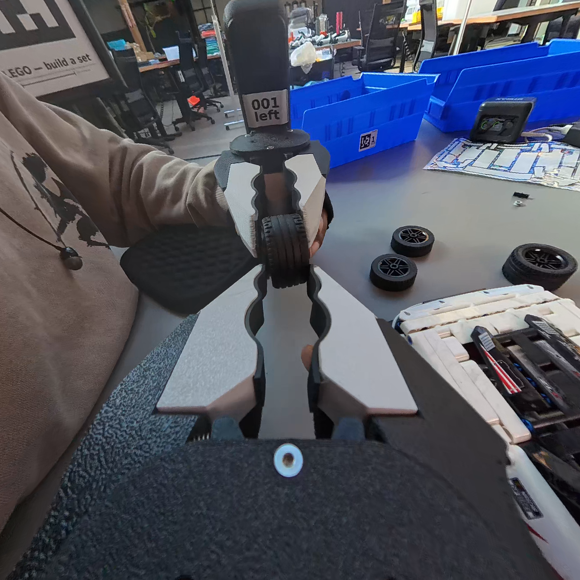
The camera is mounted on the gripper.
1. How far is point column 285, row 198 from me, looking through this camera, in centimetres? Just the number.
22.9
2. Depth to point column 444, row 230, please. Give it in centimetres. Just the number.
29.1
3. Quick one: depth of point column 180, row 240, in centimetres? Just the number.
32.0
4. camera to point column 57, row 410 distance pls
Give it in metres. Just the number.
0.174
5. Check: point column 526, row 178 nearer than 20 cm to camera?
Nope.
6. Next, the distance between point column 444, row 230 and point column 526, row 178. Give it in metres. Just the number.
0.181
